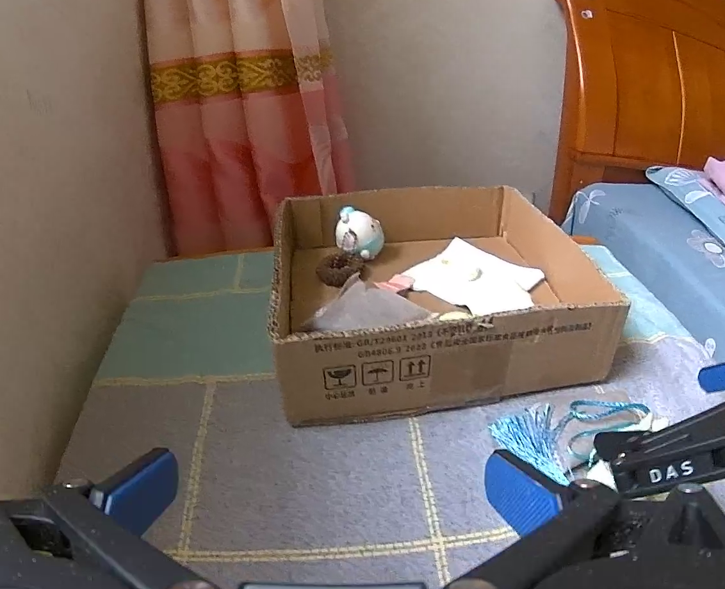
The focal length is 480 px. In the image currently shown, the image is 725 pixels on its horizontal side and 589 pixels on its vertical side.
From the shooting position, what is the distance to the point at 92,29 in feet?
1.398

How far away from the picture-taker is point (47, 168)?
34.0 cm

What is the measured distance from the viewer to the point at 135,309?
1.453ft

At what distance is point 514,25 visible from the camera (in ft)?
3.417

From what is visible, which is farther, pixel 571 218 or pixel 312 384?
pixel 571 218

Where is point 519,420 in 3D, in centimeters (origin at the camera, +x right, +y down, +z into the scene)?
(11.2, 8.7, 31.6)

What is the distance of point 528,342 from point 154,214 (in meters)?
0.590

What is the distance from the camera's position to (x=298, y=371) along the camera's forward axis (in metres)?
0.289

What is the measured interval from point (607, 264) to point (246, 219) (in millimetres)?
547

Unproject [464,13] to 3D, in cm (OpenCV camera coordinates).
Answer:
(25.8, -69.8, 101.6)

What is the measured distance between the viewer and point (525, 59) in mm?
1094

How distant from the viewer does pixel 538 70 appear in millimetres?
1110

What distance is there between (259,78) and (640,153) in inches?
38.35

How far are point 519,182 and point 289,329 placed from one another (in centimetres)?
109.8

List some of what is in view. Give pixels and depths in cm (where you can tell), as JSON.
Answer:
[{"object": "grey cloth", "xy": [366, 311], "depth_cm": 36.7}, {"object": "cord", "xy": [549, 442]}, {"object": "round white-and-blue plush", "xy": [360, 232], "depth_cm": 45.8}, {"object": "wooden headboard", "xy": [690, 90], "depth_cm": 101.9}, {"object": "pink curtain", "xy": [248, 103], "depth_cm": 68.7}, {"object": "open cardboard box", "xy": [465, 359], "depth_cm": 30.5}]

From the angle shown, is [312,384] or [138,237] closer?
[312,384]

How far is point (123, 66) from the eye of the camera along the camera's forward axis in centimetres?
54.4

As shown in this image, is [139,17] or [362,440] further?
[139,17]
